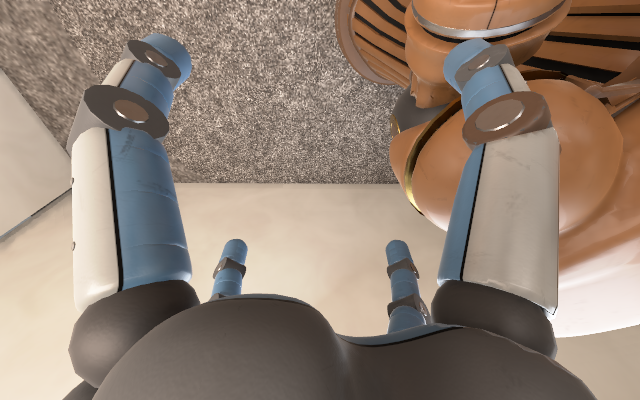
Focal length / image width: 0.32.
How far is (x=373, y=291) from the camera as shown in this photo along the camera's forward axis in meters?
1.206

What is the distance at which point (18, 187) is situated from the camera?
1.496 metres

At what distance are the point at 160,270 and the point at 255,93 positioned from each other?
1684 mm

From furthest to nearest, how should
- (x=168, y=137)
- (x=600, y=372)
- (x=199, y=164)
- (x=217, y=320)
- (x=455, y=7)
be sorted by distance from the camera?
1. (x=199, y=164)
2. (x=168, y=137)
3. (x=600, y=372)
4. (x=455, y=7)
5. (x=217, y=320)

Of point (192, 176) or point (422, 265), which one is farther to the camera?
point (192, 176)

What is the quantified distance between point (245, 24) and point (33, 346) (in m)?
1.871

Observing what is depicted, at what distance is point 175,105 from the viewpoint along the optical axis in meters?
1.559

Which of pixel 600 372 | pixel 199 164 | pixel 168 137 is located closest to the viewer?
pixel 600 372

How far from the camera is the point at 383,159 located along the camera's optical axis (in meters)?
1.836

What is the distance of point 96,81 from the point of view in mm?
1462

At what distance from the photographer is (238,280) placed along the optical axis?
0.586 ft

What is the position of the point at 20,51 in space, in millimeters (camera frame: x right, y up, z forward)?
(-1808, 897, 1356)

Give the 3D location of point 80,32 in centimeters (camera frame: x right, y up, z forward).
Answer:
(-138.6, 97.0, 130.1)

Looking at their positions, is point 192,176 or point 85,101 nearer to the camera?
point 85,101

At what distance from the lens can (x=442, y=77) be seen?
0.613 feet

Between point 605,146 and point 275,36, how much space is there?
5.125 ft

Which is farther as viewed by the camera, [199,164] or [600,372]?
[199,164]

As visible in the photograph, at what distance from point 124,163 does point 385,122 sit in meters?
1.761

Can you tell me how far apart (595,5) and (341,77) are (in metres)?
1.250

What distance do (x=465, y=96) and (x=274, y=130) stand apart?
1.700 meters

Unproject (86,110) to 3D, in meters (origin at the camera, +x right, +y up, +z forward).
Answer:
(-0.064, 0.024, 0.061)

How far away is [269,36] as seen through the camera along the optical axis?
4.325ft

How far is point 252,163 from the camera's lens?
185.1cm
